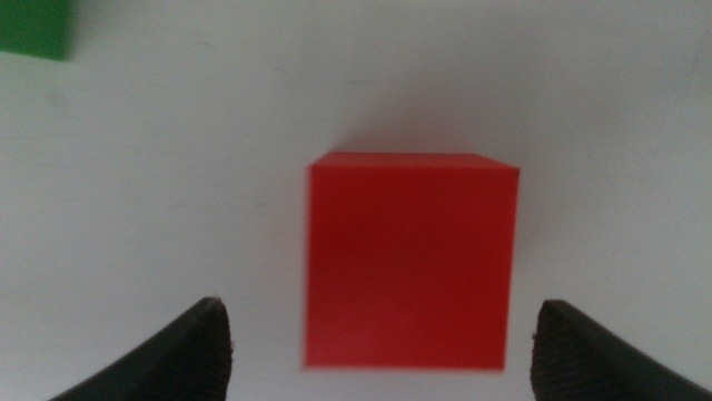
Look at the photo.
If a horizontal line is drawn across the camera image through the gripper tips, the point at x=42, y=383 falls below it.
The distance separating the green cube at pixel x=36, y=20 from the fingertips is 0.134 m.
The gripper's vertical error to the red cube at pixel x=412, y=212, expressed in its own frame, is 0.030 m up.
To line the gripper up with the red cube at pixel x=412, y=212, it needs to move 0.007 m right.
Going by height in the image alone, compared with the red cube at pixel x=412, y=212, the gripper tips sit lower.
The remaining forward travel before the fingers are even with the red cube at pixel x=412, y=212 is 0.006 m.
